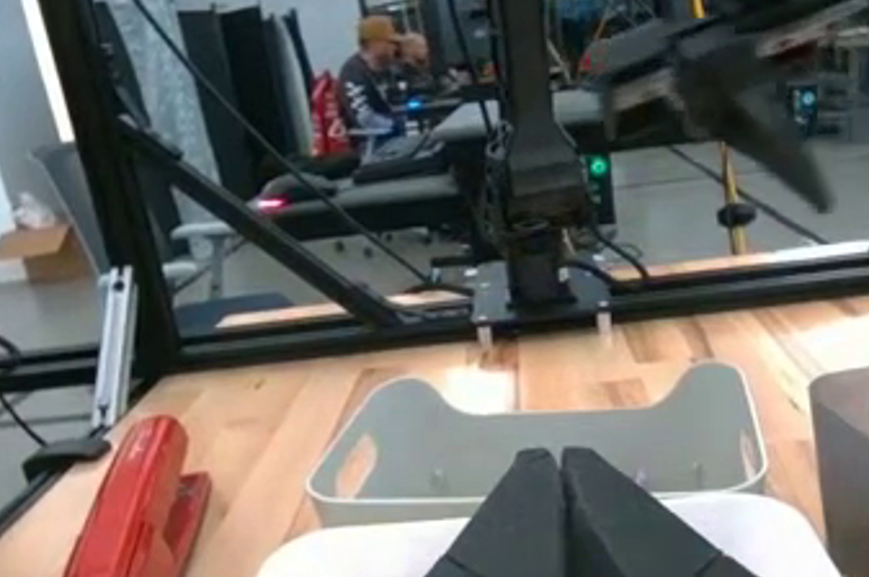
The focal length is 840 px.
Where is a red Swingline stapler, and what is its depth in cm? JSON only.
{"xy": [130, 557], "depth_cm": 40.2}
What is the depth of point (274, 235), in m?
0.747
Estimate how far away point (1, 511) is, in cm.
56.7
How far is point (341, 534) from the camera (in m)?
0.322
